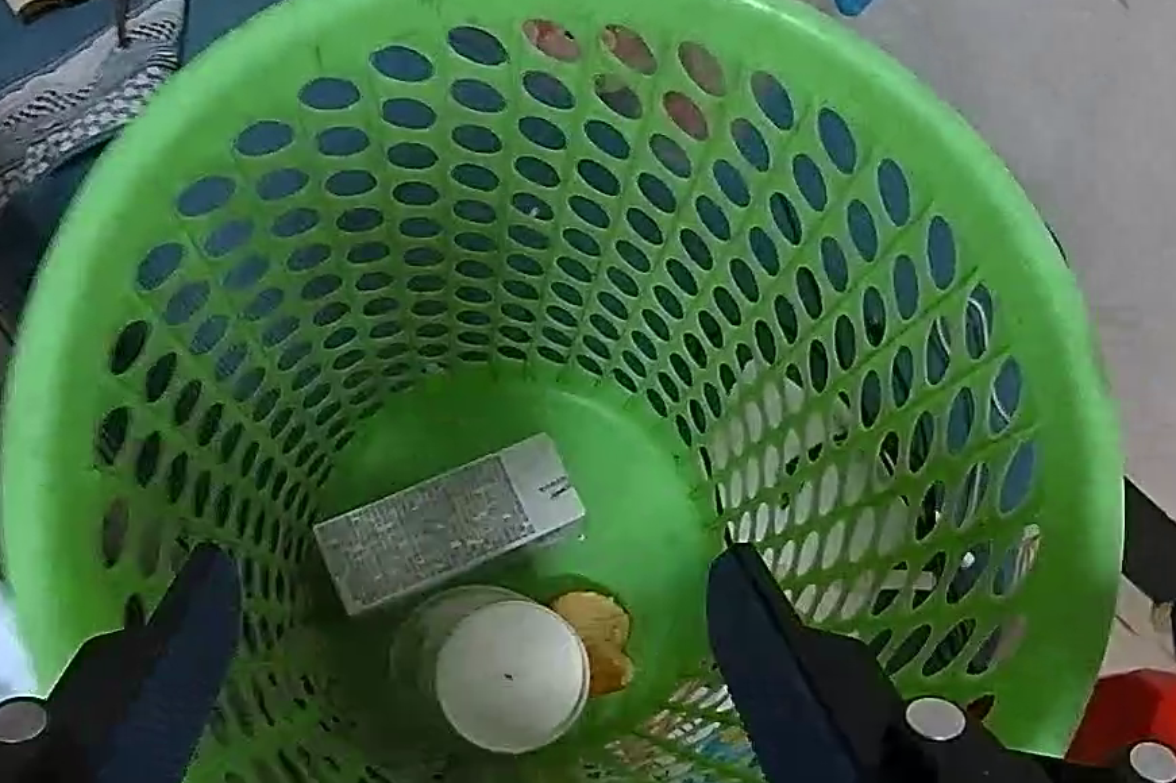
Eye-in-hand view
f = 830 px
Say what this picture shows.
A gripper is reaching into a green plastic basket that holds a carton, a container with a white lid and a small orange-yellow item.
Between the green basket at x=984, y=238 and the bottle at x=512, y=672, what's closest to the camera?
the green basket
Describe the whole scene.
The camera looks down into a large green basket, with two dark gripper fingers at the lower left and right. At the bottom are a grey-white carton, a white-topped round container and a small orange-yellow item. Around the basket are a pale floor, something blue behind it, patterned cloth at the top left and a red object at the lower right.
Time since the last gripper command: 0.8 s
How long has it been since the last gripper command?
It has been 0.8 s since the last gripper command.
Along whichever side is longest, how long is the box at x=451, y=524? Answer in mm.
roughly 106 millimetres
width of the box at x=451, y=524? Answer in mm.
roughly 44 millimetres
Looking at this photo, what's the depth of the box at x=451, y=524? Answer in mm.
roughly 332 millimetres
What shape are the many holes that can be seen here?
Oval
